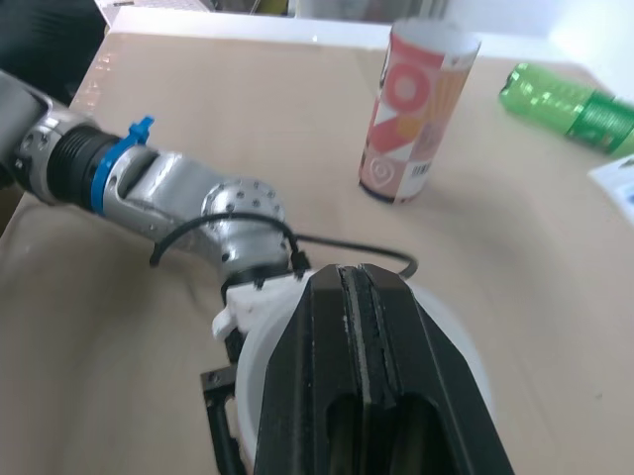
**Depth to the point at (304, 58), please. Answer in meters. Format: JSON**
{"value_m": 0.552}

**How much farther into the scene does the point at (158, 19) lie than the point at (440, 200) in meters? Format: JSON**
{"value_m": 0.208}

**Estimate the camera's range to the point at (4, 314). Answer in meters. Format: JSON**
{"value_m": 0.258}

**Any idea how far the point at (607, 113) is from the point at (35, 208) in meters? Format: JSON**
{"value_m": 0.599}

